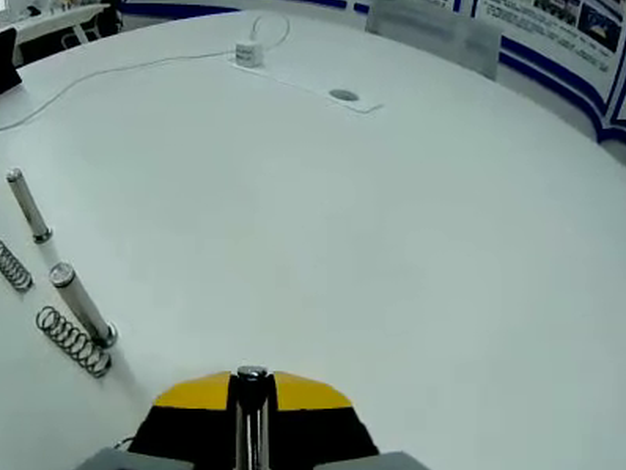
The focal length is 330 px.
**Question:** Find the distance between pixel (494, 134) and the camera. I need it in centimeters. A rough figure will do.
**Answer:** 43

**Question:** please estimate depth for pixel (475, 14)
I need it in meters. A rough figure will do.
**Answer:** 1.45

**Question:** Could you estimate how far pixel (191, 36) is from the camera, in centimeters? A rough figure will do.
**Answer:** 61

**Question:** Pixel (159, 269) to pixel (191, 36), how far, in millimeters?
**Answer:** 654

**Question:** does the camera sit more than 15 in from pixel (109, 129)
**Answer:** nope

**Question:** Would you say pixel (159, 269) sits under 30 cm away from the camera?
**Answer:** yep

